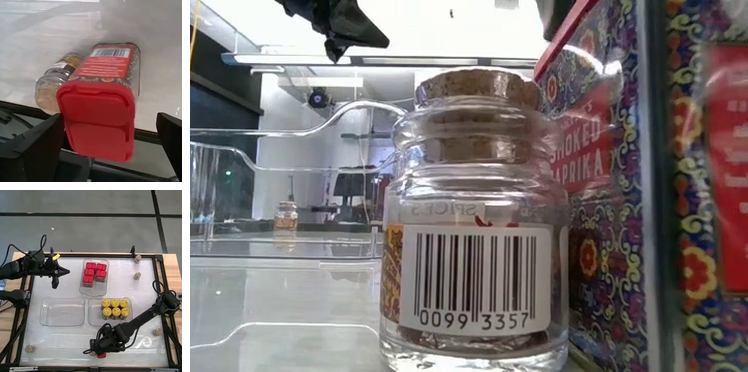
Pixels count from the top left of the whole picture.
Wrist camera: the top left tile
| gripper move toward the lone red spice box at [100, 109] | left: 8 mm, up: 12 mm, back: 9 mm |
